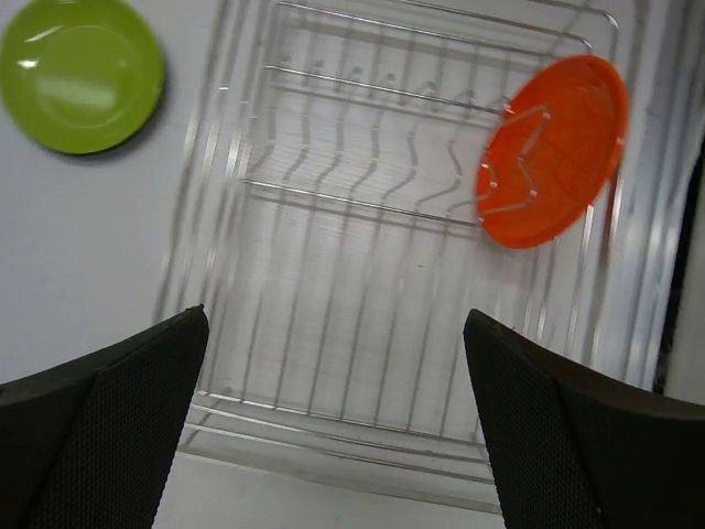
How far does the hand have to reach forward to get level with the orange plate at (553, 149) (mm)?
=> 198 mm
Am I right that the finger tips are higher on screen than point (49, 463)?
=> yes
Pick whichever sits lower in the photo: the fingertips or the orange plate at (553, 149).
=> the fingertips
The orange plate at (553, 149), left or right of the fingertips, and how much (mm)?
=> 158 mm to the right
